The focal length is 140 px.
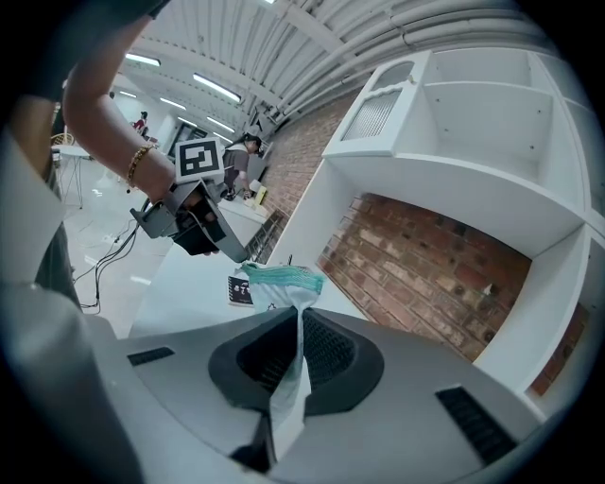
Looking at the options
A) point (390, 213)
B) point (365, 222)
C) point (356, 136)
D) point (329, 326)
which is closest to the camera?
point (329, 326)

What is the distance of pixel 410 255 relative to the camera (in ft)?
1.464

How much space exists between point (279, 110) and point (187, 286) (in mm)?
3235

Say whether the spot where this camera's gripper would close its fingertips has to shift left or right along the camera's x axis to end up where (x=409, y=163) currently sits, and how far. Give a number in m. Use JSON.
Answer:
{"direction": "right", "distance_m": 0.251}

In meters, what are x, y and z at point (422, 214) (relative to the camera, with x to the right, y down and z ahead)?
(0.456, -0.093, 0.447)

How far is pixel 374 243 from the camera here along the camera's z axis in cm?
57.6

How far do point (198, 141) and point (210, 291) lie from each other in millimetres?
328

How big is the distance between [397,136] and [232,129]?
225.39 inches

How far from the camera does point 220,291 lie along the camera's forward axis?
33.5 centimetres

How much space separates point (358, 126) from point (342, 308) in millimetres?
659

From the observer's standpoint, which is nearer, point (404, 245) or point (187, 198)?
point (187, 198)

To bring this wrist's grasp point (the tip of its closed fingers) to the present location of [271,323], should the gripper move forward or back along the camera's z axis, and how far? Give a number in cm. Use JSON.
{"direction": "back", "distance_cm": 3.0}

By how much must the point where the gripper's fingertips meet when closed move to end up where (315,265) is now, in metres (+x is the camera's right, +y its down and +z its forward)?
(0.072, 0.084, 0.613)

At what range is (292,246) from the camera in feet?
2.006

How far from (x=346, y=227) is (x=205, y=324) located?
0.688 metres

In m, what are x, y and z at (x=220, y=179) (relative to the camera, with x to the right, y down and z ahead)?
(-0.119, -0.086, 0.182)

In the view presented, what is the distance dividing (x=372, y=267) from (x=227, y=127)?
585.6 cm

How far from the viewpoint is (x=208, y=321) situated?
24.0 centimetres

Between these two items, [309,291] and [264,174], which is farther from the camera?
[264,174]

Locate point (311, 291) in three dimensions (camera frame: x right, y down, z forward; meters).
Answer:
(0.007, 0.040, 0.104)

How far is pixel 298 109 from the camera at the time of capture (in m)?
1.845

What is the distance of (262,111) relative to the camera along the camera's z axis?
8.883 ft

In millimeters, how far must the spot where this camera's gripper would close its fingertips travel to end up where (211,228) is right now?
147

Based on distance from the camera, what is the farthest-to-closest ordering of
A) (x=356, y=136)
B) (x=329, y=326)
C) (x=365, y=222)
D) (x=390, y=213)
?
(x=365, y=222)
(x=390, y=213)
(x=356, y=136)
(x=329, y=326)

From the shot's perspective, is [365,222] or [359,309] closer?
[359,309]

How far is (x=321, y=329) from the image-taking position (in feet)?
0.257

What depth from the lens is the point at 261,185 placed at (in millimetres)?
2107
